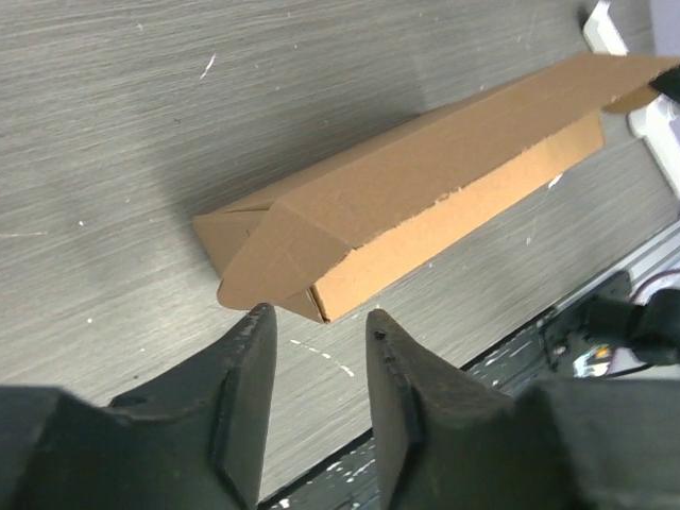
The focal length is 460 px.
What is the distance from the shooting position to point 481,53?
1.710 feet

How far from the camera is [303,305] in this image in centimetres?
23.8

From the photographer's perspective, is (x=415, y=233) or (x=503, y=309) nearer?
(x=415, y=233)

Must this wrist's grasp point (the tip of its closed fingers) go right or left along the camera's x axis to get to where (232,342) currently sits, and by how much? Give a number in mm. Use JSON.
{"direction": "left", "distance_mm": 18}

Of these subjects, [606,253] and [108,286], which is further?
[606,253]

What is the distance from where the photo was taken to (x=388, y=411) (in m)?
0.094

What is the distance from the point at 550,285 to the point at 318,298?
1.562ft

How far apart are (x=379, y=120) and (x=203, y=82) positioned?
17.5cm

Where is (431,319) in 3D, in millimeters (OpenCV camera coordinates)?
(101, 71, 508)

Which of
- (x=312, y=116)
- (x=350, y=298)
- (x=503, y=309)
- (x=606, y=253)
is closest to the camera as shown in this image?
(x=350, y=298)

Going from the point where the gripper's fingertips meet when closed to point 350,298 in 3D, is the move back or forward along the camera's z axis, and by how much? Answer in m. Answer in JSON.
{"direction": "forward", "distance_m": 0.088}

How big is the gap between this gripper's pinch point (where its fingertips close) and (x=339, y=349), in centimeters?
31.0

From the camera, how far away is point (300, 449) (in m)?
0.435

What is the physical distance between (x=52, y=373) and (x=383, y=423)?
0.320m

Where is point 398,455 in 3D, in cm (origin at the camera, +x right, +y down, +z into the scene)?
(1.0, 3.5, 8.1)

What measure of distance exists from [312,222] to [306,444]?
31.5 centimetres

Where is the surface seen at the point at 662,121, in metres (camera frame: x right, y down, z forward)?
(0.466, -0.193, 0.673)

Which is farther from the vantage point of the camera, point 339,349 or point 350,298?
point 339,349

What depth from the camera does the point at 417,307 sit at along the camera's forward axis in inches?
19.51

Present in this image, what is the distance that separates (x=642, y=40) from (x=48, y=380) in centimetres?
84.4

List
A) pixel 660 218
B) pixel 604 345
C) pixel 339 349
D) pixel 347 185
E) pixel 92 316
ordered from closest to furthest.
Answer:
pixel 347 185
pixel 92 316
pixel 339 349
pixel 604 345
pixel 660 218

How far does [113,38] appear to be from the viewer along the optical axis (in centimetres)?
33.5

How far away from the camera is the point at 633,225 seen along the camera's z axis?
27.44 inches

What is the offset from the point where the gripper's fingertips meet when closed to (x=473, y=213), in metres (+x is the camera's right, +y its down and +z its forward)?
(0.086, -0.044, 0.127)

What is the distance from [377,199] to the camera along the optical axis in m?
0.201

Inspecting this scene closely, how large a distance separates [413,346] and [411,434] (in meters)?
0.034

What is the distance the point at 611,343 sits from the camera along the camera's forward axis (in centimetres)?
60.3
